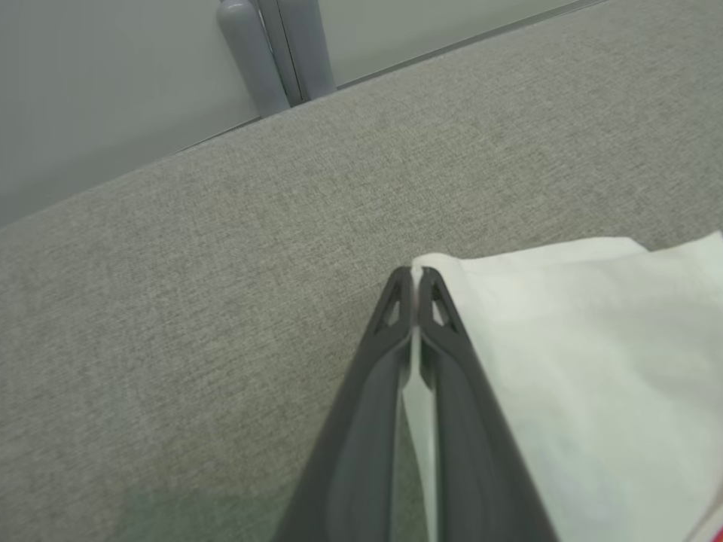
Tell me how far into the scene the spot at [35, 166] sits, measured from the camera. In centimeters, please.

42.3 centimeters

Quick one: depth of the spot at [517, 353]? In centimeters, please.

11.8 centimeters

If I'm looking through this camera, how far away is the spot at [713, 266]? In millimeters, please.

119 millimeters

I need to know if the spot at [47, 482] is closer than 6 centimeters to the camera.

no

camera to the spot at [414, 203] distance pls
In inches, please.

5.8 inches

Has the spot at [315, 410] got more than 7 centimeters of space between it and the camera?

yes

